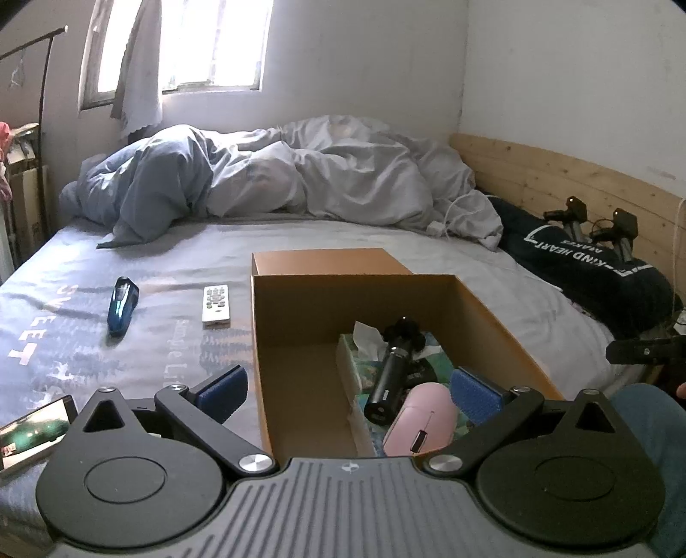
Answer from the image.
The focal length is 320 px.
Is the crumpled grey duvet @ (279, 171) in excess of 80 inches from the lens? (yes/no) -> no
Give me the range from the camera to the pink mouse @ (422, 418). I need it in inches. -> 10.1
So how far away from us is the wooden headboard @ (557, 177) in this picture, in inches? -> 39.5
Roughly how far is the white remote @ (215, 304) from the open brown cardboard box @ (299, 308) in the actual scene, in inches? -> 7.2
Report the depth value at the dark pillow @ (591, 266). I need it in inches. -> 25.5
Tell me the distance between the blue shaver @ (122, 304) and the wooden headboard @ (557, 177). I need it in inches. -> 54.8
